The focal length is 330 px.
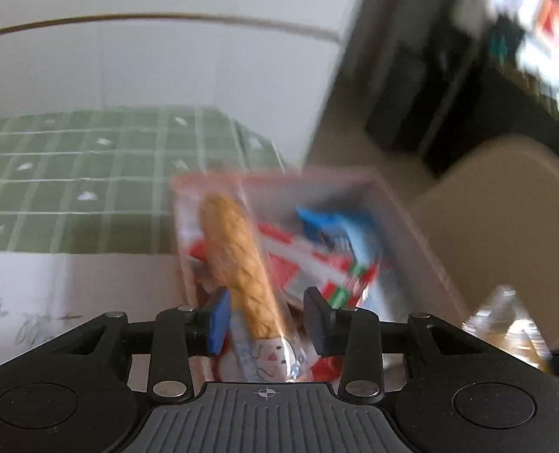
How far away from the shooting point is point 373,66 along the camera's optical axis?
2.629m

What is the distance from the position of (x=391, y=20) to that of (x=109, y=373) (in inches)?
120.84

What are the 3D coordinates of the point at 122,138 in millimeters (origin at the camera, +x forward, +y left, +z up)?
(359, 192, 108)

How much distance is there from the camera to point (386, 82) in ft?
6.252

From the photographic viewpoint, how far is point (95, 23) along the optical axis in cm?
75.9

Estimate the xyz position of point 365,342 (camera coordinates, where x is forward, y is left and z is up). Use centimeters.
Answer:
(8.1, -2.3, -3.1)

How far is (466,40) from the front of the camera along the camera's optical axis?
1.505 meters

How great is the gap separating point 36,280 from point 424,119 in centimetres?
213.5

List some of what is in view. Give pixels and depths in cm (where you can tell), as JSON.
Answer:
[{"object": "green checked tablecloth", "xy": [68, 172], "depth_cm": 30.0}, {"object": "long bread stick", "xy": [238, 264]}, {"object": "white paper sheet", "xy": [25, 277], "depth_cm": 21.1}]

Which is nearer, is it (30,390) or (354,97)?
(30,390)

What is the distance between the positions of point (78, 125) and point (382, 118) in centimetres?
198.3

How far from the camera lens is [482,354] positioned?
0.220 feet

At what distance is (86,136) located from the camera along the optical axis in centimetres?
34.7

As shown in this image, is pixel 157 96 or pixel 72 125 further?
pixel 157 96

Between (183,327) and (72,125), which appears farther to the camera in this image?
(72,125)

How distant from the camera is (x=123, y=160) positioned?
33.2 cm

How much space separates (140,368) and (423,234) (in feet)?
1.914

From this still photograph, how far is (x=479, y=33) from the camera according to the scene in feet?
4.635
